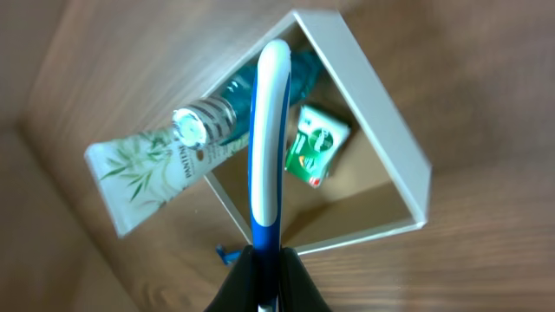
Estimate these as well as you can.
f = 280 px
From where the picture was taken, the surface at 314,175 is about 332 millimetres away.
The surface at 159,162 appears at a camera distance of 234 millimetres.
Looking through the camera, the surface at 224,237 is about 517 millimetres away.
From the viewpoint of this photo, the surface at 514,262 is 289 millimetres away.
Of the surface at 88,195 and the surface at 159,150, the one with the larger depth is the surface at 88,195.
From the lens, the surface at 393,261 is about 361 millimetres away.
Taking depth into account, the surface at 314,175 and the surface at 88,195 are 691 millimetres apart.
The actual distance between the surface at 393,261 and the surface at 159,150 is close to 313 millimetres.
